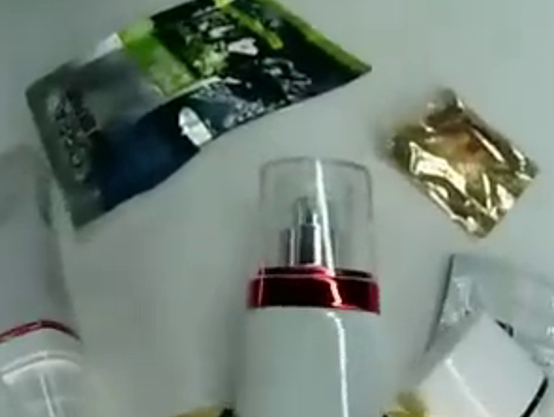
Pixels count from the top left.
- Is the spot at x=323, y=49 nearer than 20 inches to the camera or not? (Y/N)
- Y
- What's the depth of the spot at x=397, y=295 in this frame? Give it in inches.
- Around 5.5 inches
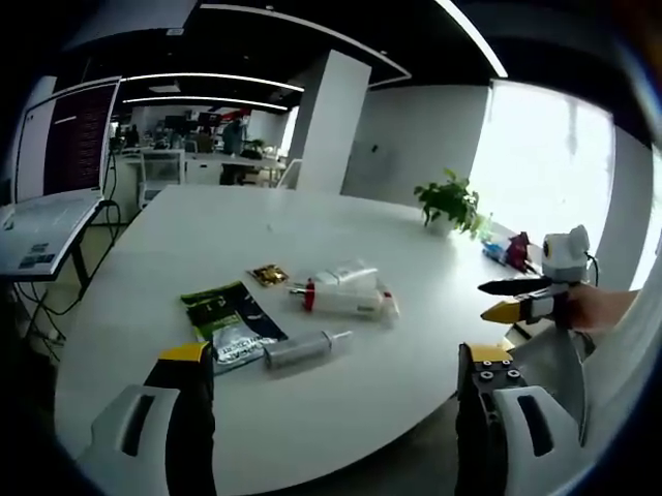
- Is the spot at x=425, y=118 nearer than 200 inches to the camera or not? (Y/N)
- Y
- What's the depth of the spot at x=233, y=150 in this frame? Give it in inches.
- Around 121.4 inches
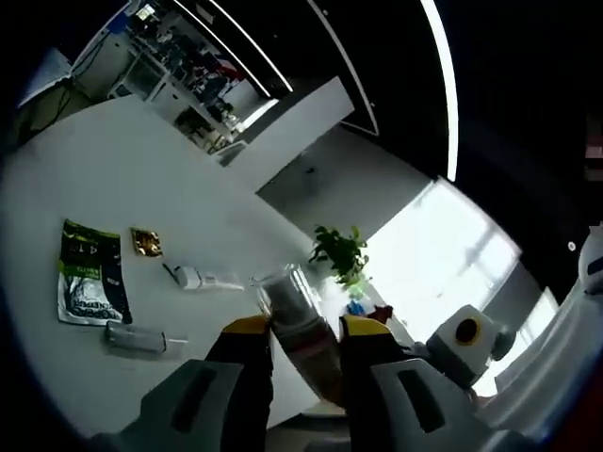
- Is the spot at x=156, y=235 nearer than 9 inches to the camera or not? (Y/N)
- N
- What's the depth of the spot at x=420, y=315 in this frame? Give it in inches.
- Around 77.6 inches
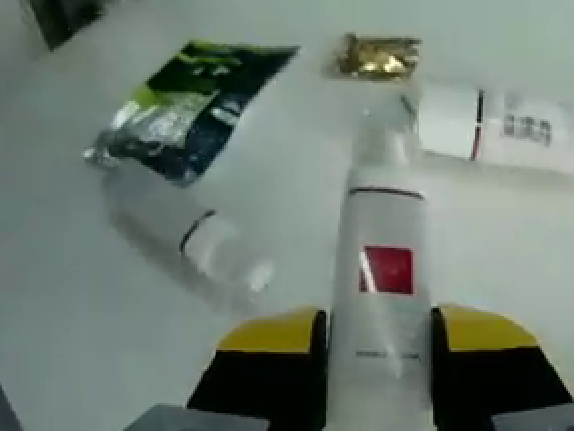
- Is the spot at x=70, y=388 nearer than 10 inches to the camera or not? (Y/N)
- Y
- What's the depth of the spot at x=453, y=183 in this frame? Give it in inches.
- Around 8.5 inches
